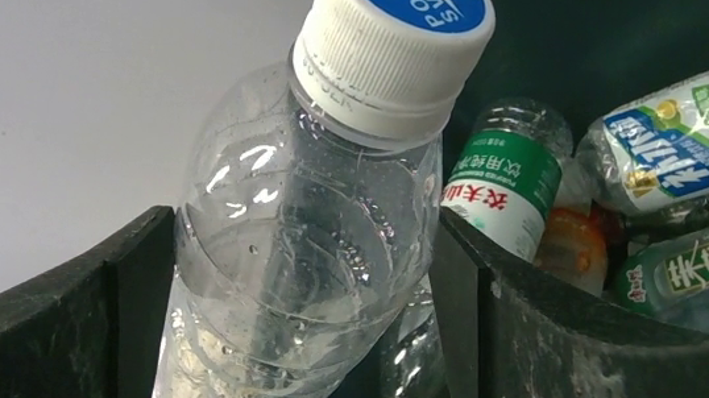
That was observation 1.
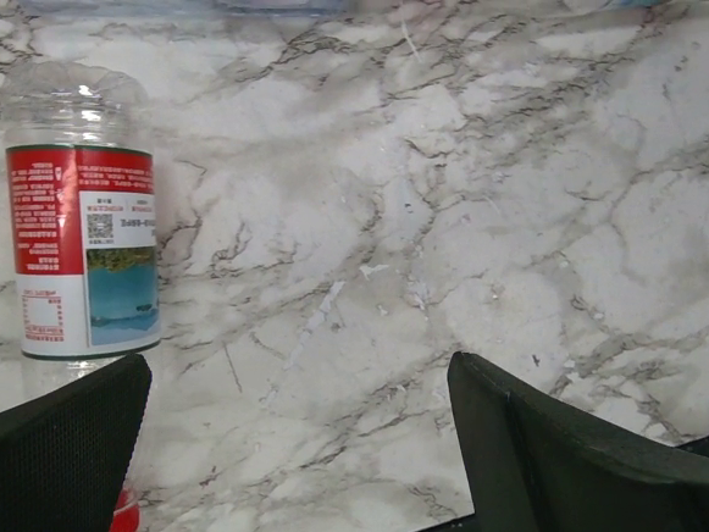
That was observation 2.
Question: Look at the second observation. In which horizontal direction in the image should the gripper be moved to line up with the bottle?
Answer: left

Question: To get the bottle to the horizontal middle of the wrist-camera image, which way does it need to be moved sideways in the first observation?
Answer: left

